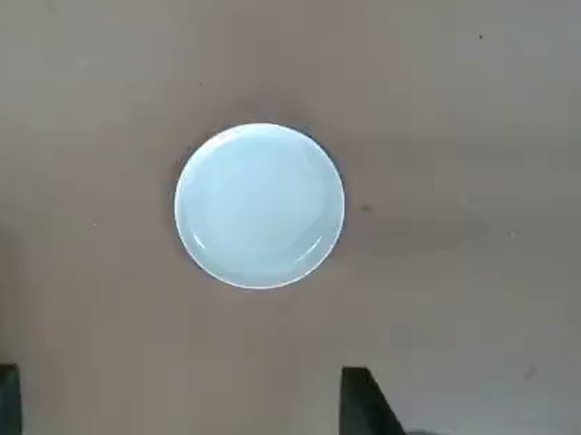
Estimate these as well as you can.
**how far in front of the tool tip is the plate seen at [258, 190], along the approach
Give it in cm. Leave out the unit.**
44.6

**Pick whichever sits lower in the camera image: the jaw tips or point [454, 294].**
the jaw tips

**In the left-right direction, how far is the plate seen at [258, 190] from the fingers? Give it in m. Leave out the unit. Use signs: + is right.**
+0.051

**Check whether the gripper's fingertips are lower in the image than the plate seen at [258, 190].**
yes

